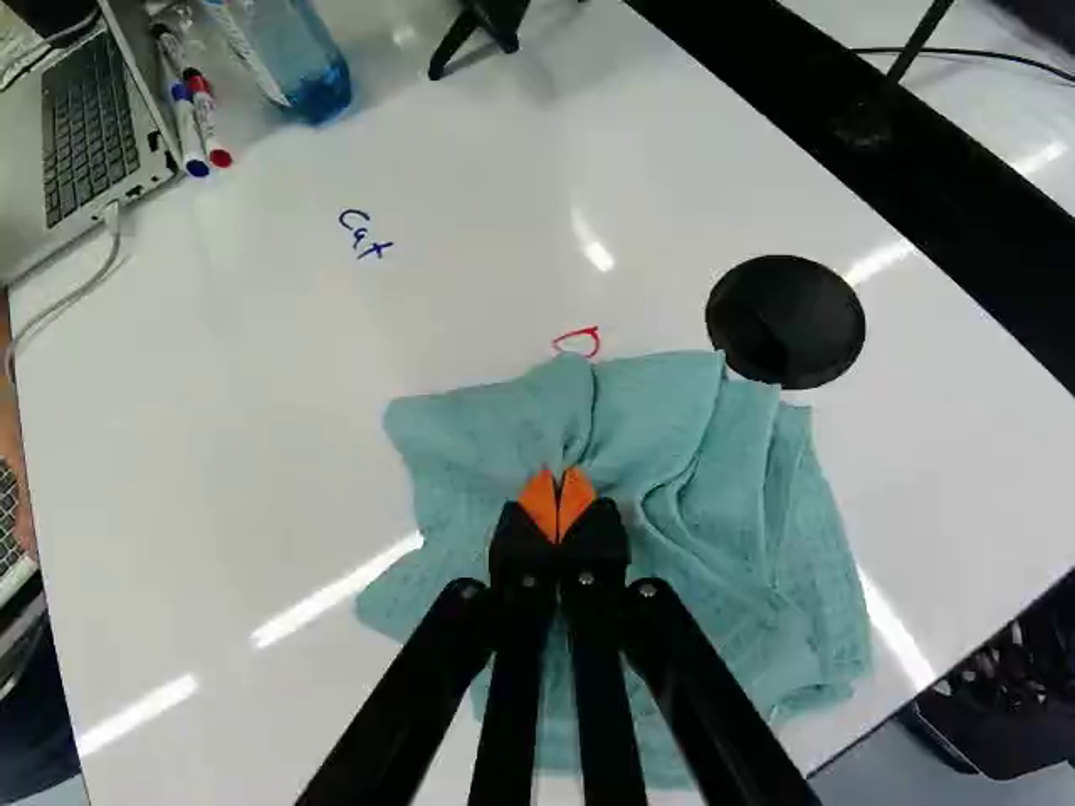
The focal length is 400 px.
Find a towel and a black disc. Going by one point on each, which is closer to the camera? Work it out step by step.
Towel: pixel (707, 465), depth ~ 19.8 cm
Black disc: pixel (785, 319), depth ~ 23.6 cm
Compare the depths: 19.8 < 23.6
Closer to the camera: towel
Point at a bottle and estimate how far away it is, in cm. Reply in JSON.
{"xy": [281, 41], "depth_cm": 28.0}
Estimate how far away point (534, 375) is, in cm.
23.1
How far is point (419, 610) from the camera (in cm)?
19.6
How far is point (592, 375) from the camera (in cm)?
22.0
